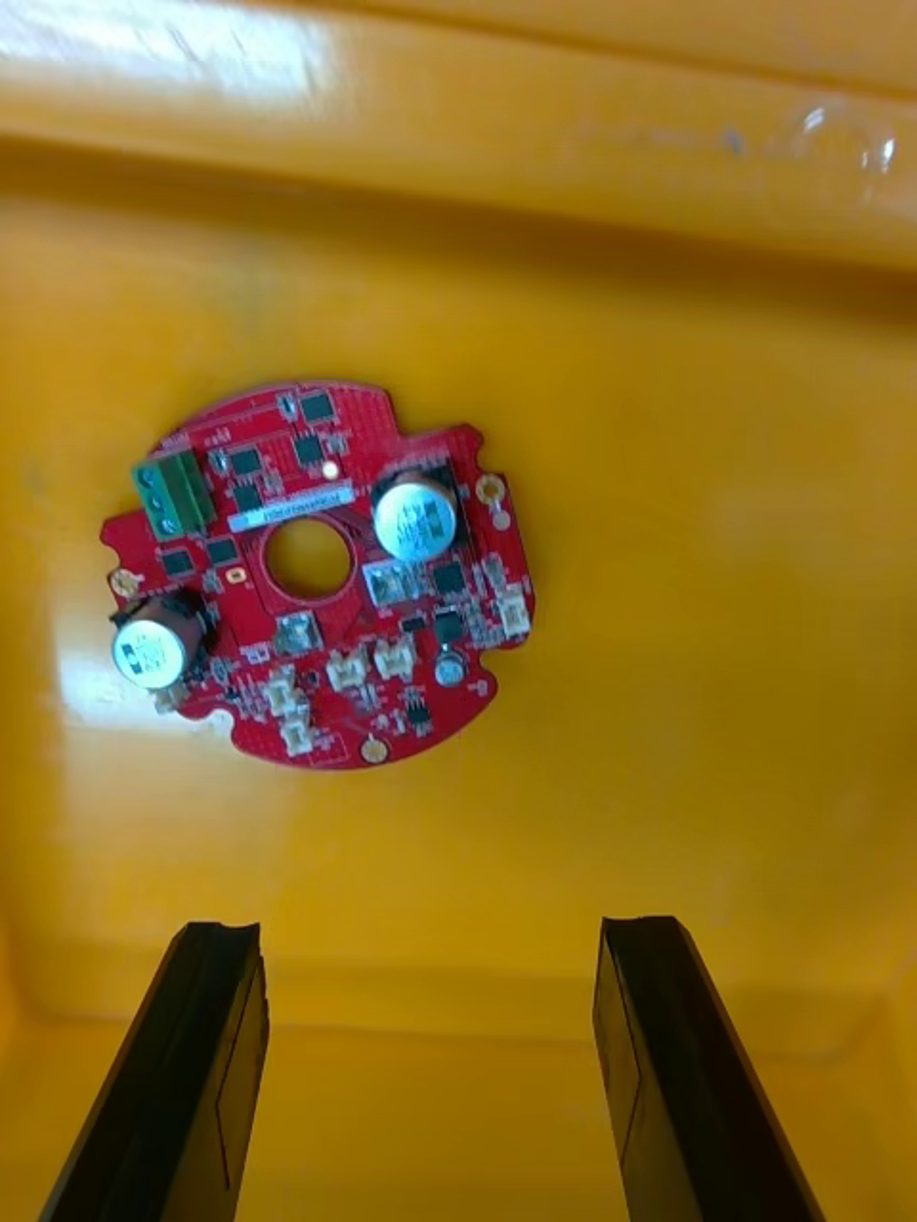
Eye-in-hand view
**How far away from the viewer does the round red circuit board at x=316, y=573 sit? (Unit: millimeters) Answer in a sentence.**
In camera coordinates, the round red circuit board at x=316, y=573 has a depth of 169 millimeters.

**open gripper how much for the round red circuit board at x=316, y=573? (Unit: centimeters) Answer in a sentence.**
The round red circuit board at x=316, y=573 is approximately 9.1 centimeters in width.

